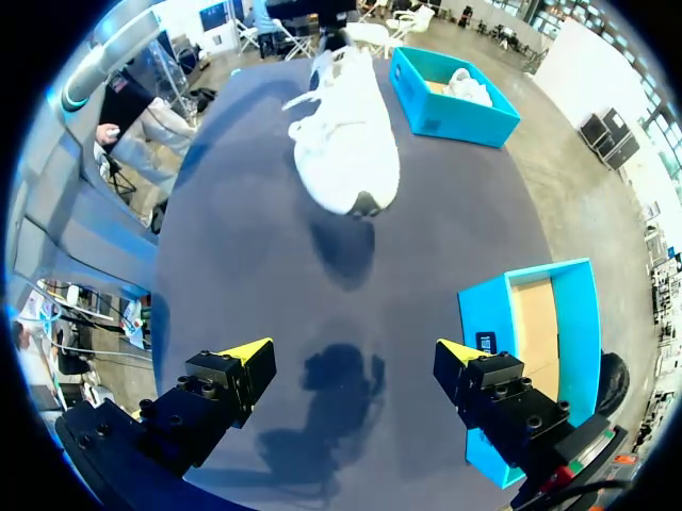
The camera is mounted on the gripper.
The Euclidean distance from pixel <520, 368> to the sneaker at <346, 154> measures 19.1 centimeters.
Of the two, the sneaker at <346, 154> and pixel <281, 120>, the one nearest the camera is the sneaker at <346, 154>.
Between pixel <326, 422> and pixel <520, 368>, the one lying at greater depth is pixel <326, 422>.
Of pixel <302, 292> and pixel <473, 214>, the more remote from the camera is pixel <473, 214>.
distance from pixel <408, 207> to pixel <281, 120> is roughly 41.4 centimeters
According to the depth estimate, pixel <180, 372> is 30.1 centimeters from the camera.
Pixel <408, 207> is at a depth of 43.3 centimeters.
